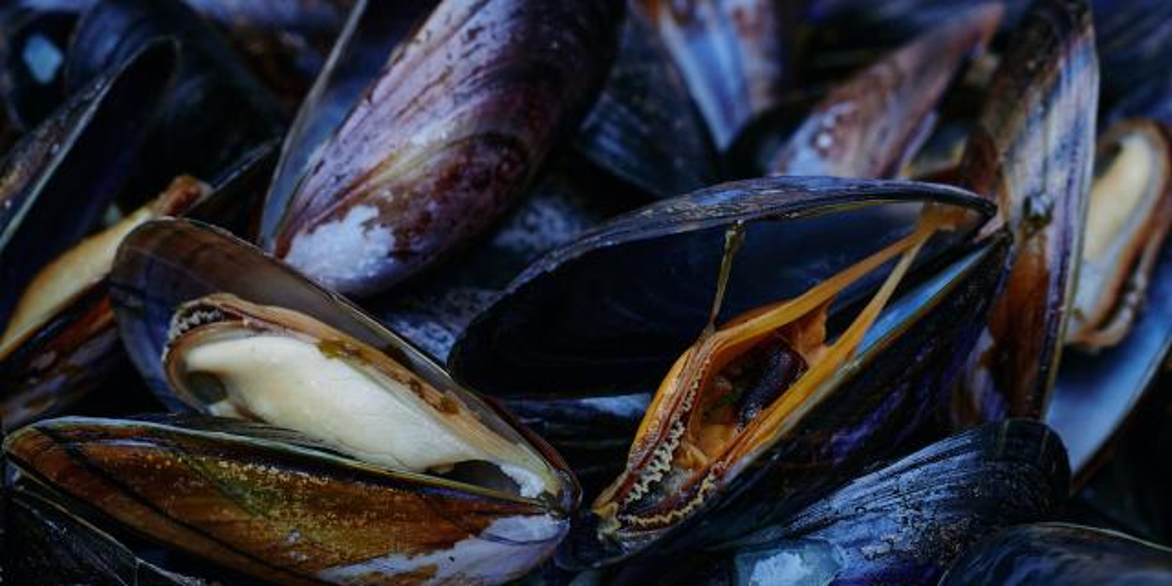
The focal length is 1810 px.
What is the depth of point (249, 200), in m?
0.230
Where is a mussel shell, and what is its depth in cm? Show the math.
Pixel: (672, 281)
Opposite edges: (449, 365), (965, 193)
Apparent span = √((965 − 449)² + (365 − 193)²) = 544 px
Physical span ≈ 6.0 cm
Depth = focal length × physical span ÷ apparent span = 1810 × 6.0 ÷ 544 = 20.0 cm
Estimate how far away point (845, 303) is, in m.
0.209
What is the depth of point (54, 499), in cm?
18.9
